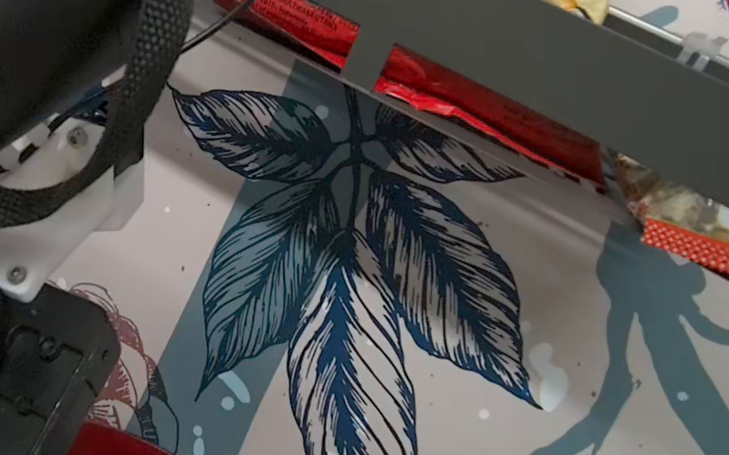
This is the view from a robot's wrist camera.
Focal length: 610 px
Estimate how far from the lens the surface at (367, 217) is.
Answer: 17.8 inches.
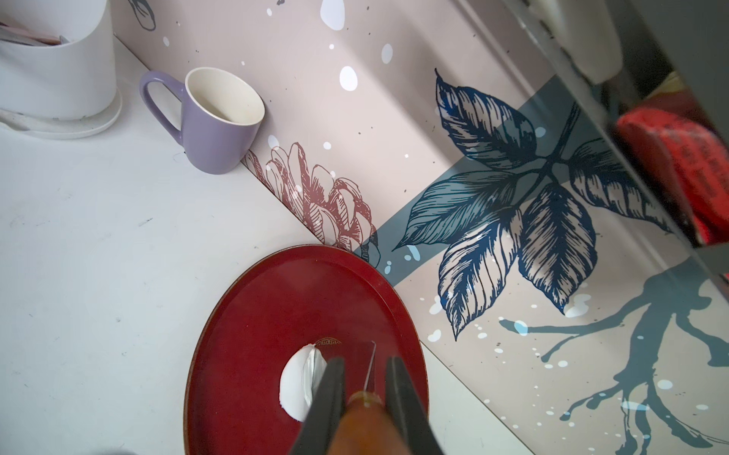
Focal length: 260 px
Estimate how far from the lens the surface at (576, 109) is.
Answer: 9.3 inches.
